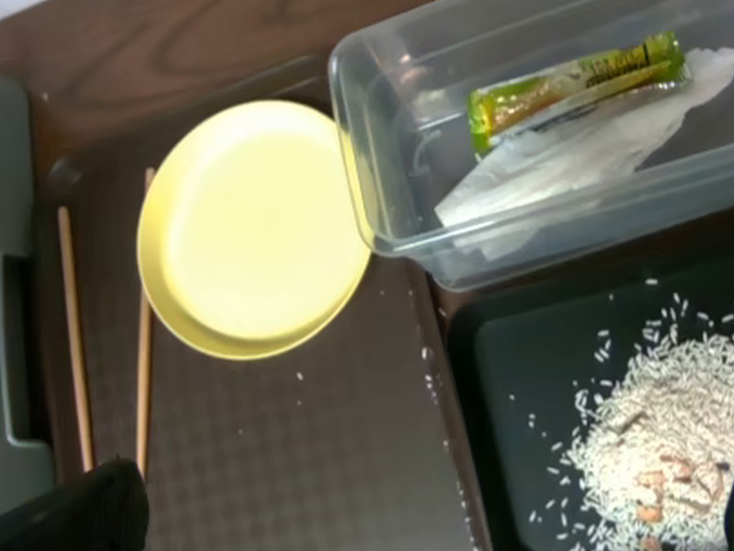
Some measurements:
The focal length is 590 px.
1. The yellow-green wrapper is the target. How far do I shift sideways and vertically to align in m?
0.106 right, 0.046 up
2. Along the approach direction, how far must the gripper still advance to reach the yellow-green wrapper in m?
0.312
